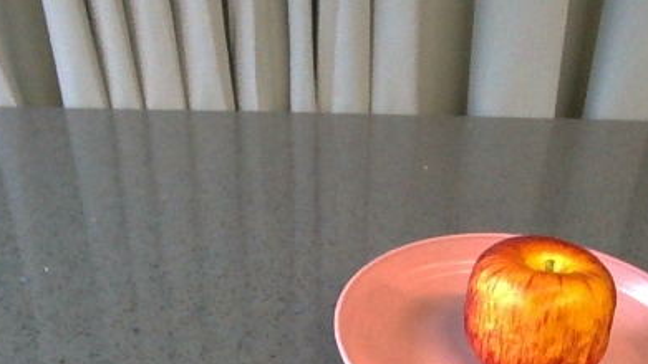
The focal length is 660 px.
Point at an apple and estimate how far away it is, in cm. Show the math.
Position in the image: (541, 292)
Edge pixels: (466, 300), (610, 326)
Apparent size = sqrt((610 - 466)^2 + (326 - 300)^2) = 146 px
True size ≈ 6.5 cm
Depth = focal length * true size / apparent size = 660 * 6.5 / 146 = 29.4 cm
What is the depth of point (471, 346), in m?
0.330
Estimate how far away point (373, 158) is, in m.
0.612
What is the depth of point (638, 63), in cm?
68.3
